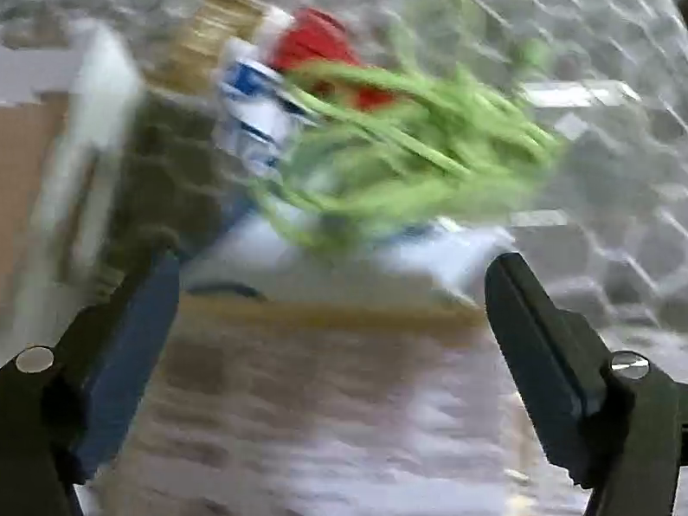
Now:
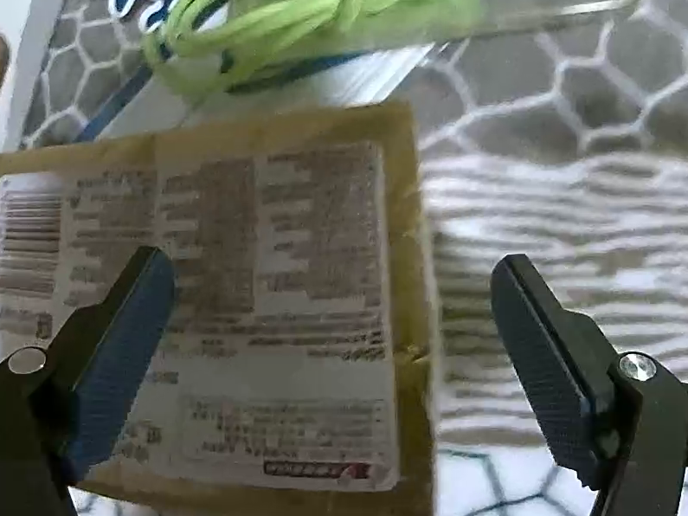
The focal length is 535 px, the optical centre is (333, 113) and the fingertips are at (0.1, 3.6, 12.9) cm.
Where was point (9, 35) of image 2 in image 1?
[100, 142]
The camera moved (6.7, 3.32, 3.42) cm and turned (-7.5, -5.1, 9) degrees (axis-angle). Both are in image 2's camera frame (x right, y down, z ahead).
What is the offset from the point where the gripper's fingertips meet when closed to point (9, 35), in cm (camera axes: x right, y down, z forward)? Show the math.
In image 1: (100, 142)
Lens distortion: too large to triangulate
Depth ≈ 21.6 cm
Right of the camera ≈ -15.2 cm
Down from the camera ≈ -3.6 cm
From the fingertips = (right, down, depth) − fingertips = (-15.2, -3.6, 21.6) − (0.1, 3.6, 12.9) = (-15.3, -7.2, 8.7) cm
Between the fingers? no
